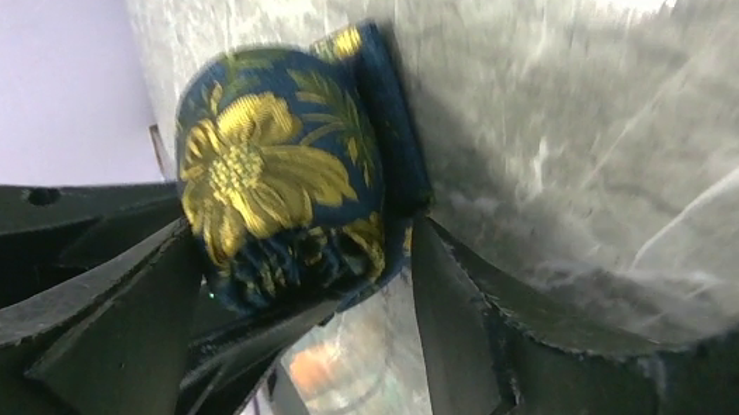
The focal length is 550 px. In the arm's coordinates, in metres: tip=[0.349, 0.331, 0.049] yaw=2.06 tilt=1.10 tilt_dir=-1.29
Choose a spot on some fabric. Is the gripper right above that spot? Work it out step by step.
Fabric: at (304, 176)
Spot straight below the gripper: (386, 195)
Offset right in the picture ≈ 0.006 m, after correcting for the viewing angle (in raw pixels, the point is left of the landing spot)
Offset up in the picture ≈ 0.023 m
Picture right, in the arm's axes = (cos(yaw), sin(yaw)) = (cos(2.06), sin(2.06)) = (-0.470, 0.883)
Picture up, in the arm's axes = (-sin(yaw), cos(yaw)) = (-0.883, -0.470)
Move = offset right × picture right + offset up × picture up = 0.006 × (-0.470, 0.883) + 0.023 × (-0.883, -0.470) = (-0.023, -0.006) m
New position = tip + move = (0.349, 0.331) + (-0.023, -0.006) = (0.326, 0.325) m
Length of the move = √((-0.023)² + (-0.006)²) = 0.024 m
Lined up (within 0.02 m)? 0.024 ≥ 0.02, so no
